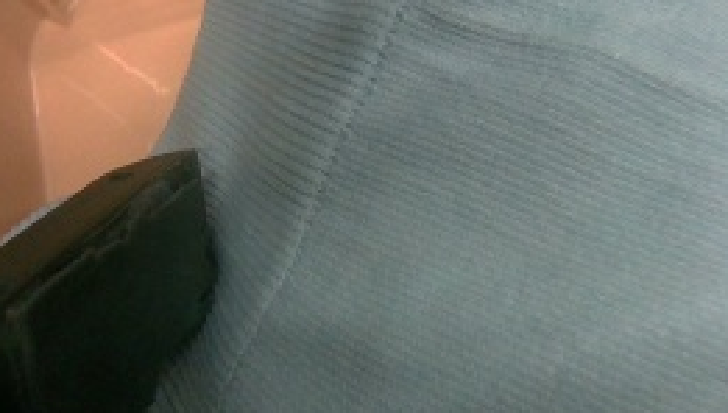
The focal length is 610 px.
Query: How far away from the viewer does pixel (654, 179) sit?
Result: It's about 7.8 cm away.
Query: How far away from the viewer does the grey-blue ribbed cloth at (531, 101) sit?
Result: It's about 8.3 cm away.
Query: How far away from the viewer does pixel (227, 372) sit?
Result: It's about 9.2 cm away.
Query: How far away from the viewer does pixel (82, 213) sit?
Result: It's about 7.8 cm away.
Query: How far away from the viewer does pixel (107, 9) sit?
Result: It's about 17.6 cm away.
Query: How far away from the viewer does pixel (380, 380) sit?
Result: It's about 8.4 cm away.
